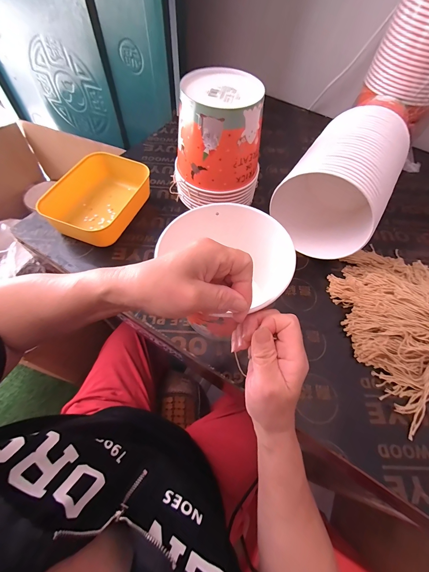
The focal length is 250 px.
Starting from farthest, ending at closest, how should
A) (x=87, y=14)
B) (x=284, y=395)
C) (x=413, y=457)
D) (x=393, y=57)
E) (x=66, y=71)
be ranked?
(x=66, y=71), (x=87, y=14), (x=393, y=57), (x=413, y=457), (x=284, y=395)

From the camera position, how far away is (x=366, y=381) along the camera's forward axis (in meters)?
0.366

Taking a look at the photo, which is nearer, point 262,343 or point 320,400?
point 262,343

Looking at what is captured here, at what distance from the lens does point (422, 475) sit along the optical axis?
1.015ft

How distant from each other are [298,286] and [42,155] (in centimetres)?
113.5

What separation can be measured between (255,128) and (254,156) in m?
0.047

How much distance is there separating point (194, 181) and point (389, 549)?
0.967 meters

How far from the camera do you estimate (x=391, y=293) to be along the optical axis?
392 mm

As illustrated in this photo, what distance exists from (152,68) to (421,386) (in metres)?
0.862

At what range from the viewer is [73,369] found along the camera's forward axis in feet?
2.865

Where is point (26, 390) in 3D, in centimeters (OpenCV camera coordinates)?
(-79.9, 44.4, 106.7)

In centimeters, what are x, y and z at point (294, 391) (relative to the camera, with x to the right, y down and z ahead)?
(7.5, 9.8, 23.4)

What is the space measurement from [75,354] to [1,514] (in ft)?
2.601

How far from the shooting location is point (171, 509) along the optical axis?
9.75 inches

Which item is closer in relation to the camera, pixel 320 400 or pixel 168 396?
pixel 320 400

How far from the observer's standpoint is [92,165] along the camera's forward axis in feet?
1.617

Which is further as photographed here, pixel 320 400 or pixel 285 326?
pixel 320 400

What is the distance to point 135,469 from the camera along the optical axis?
26.4 centimetres

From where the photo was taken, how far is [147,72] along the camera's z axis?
0.660 metres

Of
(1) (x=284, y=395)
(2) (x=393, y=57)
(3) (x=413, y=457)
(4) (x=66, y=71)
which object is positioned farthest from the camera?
(4) (x=66, y=71)

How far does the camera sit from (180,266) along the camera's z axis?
203mm

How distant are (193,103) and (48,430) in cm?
45.0

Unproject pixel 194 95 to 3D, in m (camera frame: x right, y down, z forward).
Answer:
(-0.031, -0.290, 0.383)
